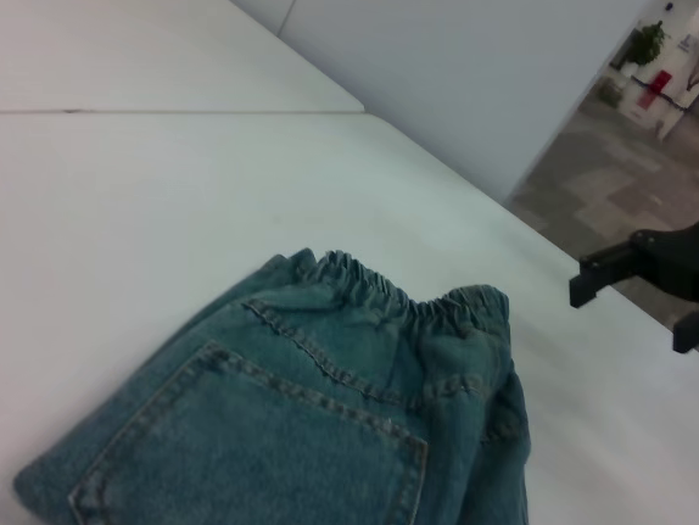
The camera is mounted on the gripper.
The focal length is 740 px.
Q1. Find the depth of the spot at (135, 275). Report lengths in meters.
A1. Roughly 0.411 m.

Q2. Identify the one closer to the camera: the spot at (671, 121) or the spot at (166, 280).
A2. The spot at (166, 280).

Q3. The spot at (391, 23) is how far from the camera? Report lengths in meters.
A3. Roughly 0.897 m.

